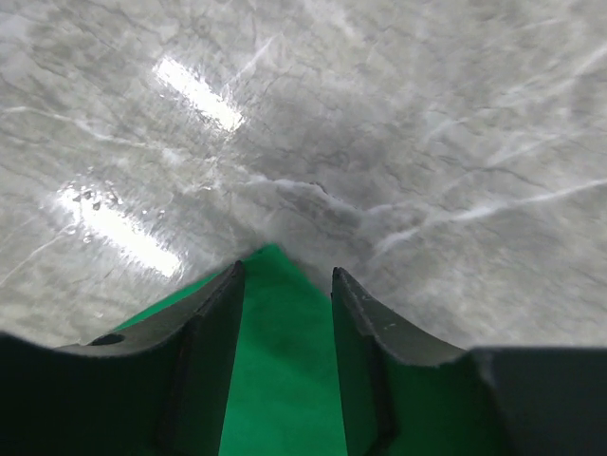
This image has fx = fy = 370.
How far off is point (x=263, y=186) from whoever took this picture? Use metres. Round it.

about 0.16 m

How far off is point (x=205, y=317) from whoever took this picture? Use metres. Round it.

about 0.09 m

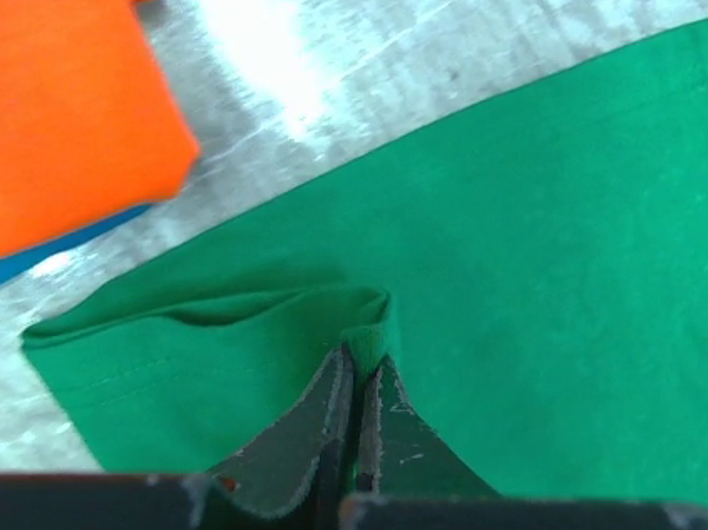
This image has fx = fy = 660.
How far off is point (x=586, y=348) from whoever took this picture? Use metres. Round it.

about 0.22 m

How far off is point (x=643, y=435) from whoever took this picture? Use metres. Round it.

about 0.23 m

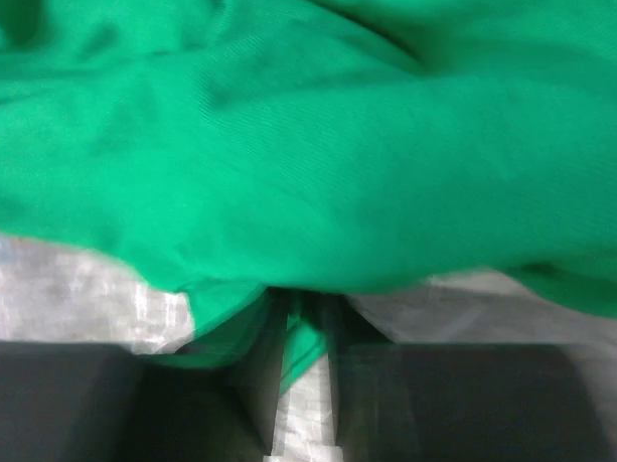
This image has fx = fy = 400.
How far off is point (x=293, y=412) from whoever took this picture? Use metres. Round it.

about 0.18 m

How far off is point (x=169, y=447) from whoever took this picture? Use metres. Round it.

about 0.04 m

